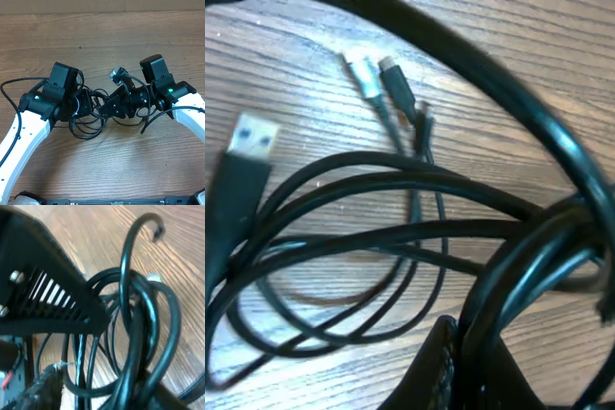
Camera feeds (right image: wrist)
Can you tell if the spot at (270, 115) is more than 50 centimeters away from the camera?
=> no
Is the spot at (229, 33) nearer the camera than the spot at (443, 337) is?
=> no
Out of the spot at (573, 318) and the spot at (402, 337), which is closer in?
=> spot at (402, 337)
is the camera less than 50 centimeters away from the spot at (540, 46)
=> yes
Tell me the distance from the viewpoint to the spot at (319, 107). (Unit: cm) Just the number.
=> 21.9
